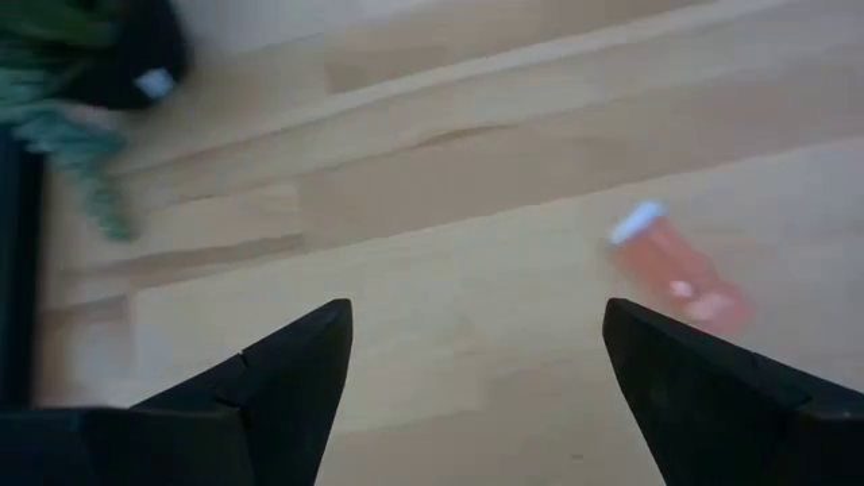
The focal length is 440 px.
### How far is the orange bottle seen at x=675, y=270 from the end of the gripper fingers?
(A) 0.22 metres
(B) 0.34 metres
(C) 0.10 metres
(D) 0.15 metres
D

